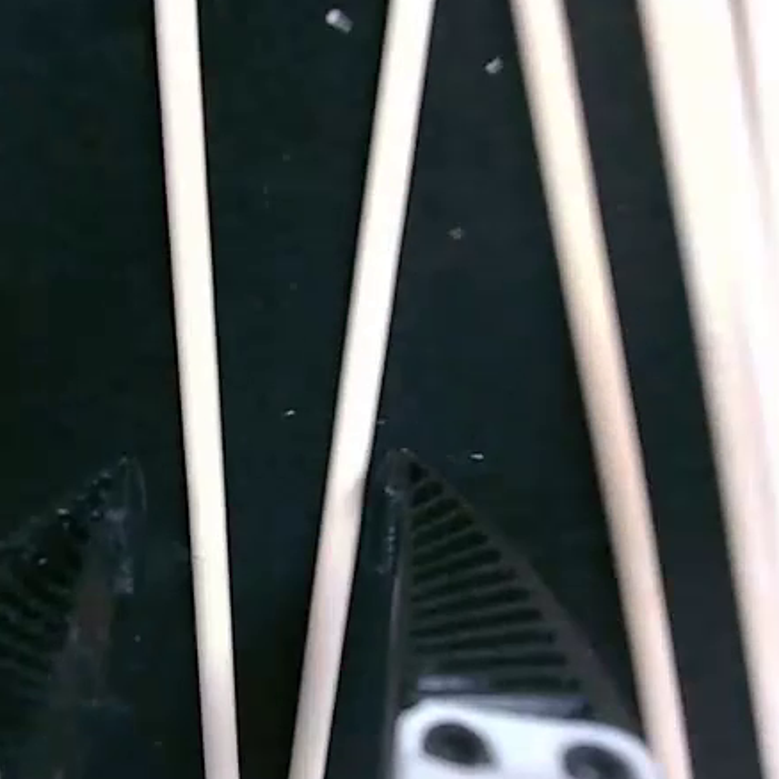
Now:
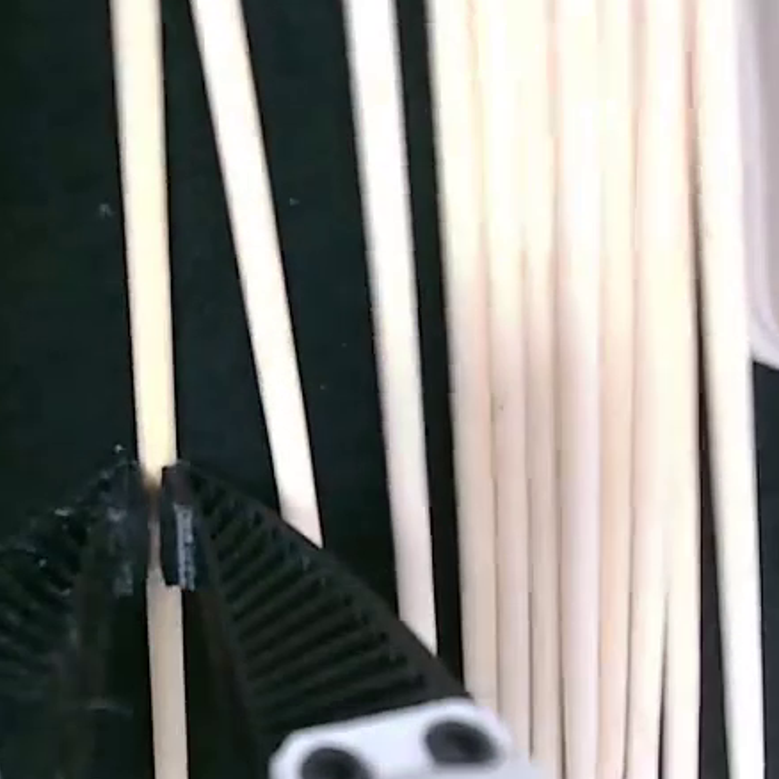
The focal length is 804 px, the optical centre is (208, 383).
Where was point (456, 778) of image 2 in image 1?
on the gripper
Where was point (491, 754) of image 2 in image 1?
on the gripper
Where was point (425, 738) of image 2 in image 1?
on the gripper
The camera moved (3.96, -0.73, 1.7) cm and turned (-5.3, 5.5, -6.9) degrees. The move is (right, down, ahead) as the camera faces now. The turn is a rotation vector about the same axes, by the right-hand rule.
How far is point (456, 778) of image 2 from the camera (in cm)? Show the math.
Same point in image 1: it moves with the camera, so can't triangulate
Depth by eye ≈ 7.5 cm
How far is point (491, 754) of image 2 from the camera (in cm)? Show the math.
Same point in image 1: it moves with the camera, so can't triangulate
Depth by eye ≈ 7.8 cm
